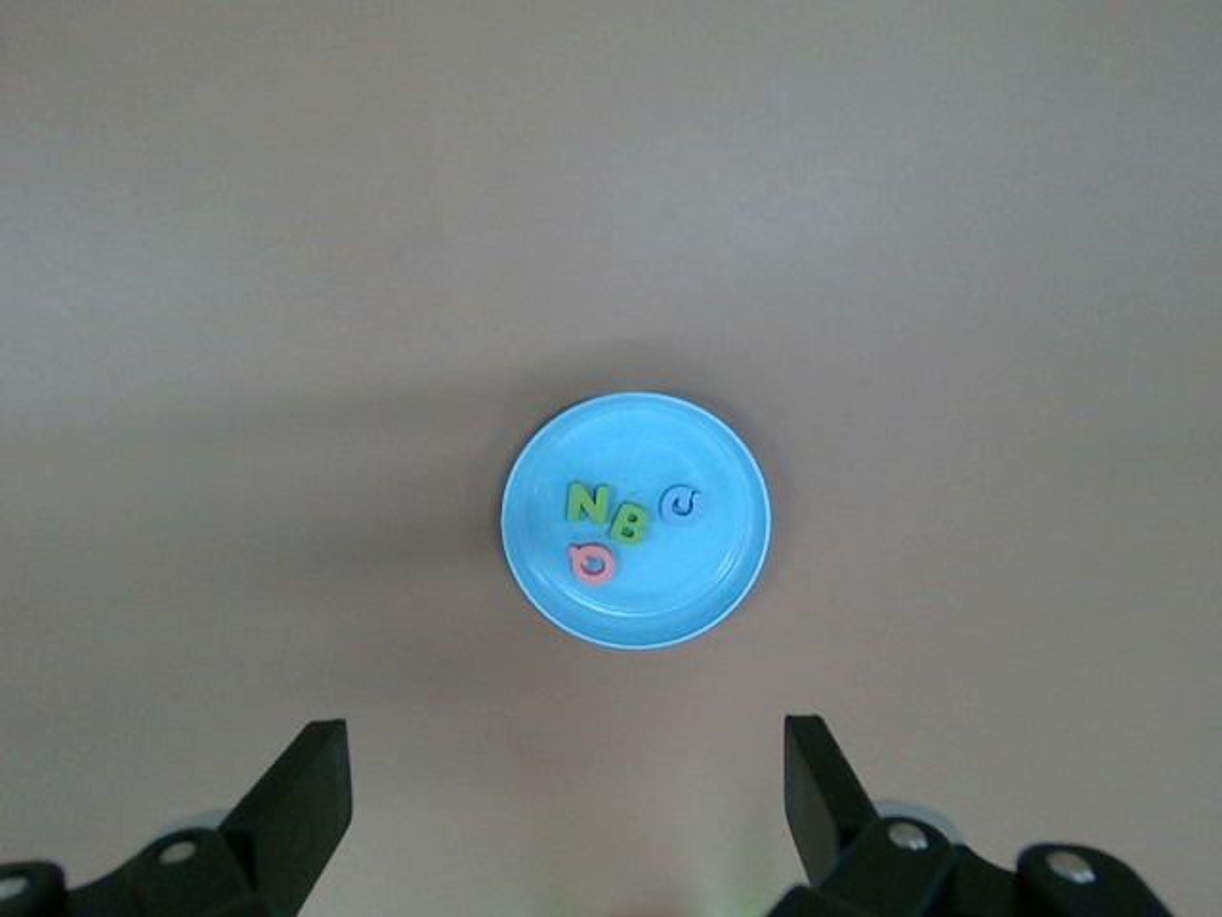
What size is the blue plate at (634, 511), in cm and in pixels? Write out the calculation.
Physical size ≈ 19.8 cm
Opposite edges: (503, 521), (770, 521)
Size in the image = 770 - 503 = 267 px
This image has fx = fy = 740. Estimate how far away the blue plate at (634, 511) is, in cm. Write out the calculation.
Distance from the camera = focal length * physical size / size in the image = 740 * 19.8 / 267 = 54.9 cm
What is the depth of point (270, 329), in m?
0.542
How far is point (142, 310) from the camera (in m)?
0.541
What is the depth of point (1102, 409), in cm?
54.4
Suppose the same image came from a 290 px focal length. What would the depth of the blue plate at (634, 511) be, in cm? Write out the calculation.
Distance from the camera = focal length * physical size / size in the image = 290 * 19.8 / 267 = 21.5 cm
